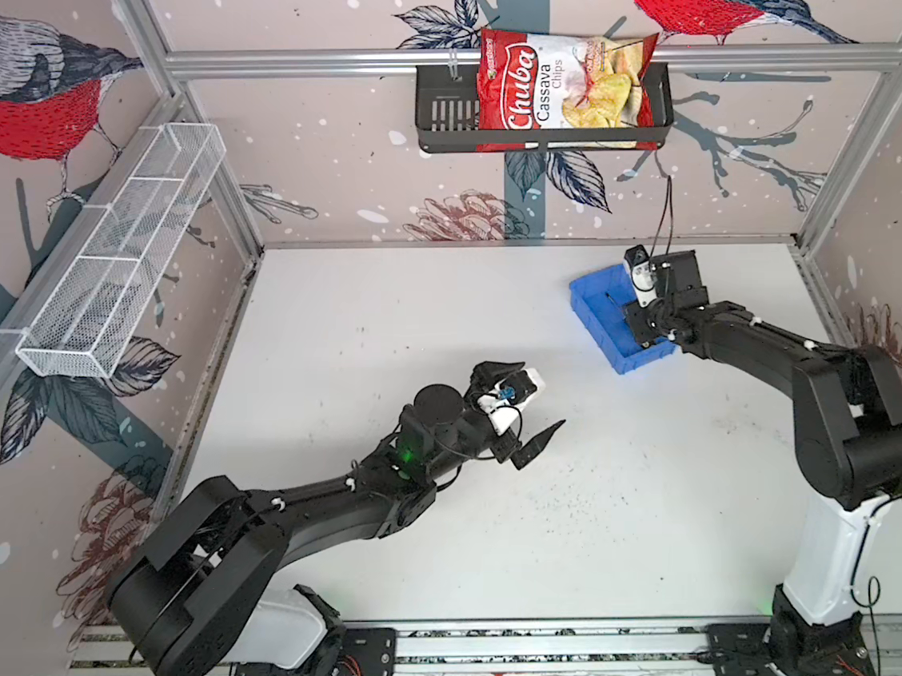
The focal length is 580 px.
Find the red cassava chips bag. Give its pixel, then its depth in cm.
(525, 80), 89.2 cm
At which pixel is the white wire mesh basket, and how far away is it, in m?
(81, 332), 0.705 m
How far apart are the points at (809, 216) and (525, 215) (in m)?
0.59
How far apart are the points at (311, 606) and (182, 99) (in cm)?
81.3
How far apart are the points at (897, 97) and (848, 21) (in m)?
0.17
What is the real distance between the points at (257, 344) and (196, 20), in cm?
55.3
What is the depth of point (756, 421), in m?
0.97
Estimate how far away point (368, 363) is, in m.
1.07
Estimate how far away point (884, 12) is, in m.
0.91
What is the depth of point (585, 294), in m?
1.12
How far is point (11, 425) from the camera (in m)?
0.68
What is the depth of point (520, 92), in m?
0.89
